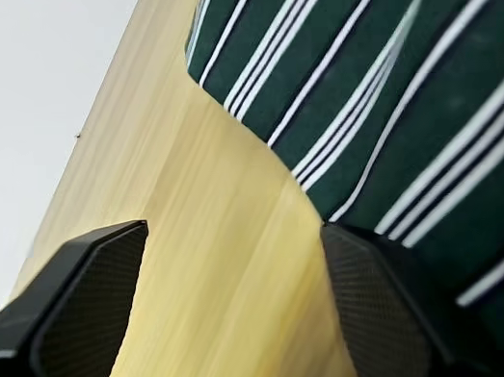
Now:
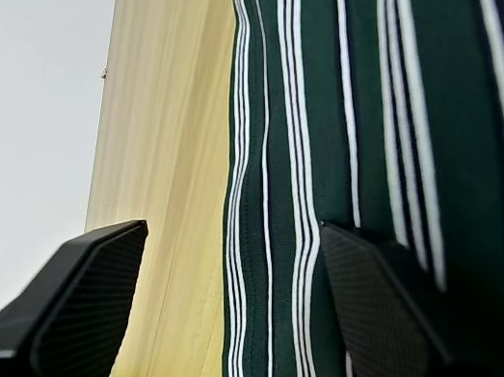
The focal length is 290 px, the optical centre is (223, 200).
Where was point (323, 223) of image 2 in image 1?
on the gripper
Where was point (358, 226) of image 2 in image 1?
on the gripper
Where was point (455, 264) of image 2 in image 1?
on the gripper
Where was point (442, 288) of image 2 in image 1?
on the gripper
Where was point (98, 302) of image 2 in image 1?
on the gripper
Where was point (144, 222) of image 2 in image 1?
on the gripper
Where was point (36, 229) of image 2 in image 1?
out of view
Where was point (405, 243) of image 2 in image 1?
on the gripper
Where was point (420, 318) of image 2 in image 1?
on the gripper
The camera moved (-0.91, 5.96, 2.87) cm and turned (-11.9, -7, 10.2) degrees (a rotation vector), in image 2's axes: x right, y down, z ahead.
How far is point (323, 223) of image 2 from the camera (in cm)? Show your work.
Same point in image 1: it moves with the camera, so can't triangulate
Depth: about 8.9 cm
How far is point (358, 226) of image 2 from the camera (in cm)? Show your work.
Same point in image 1: it moves with the camera, so can't triangulate
Depth: about 8.0 cm
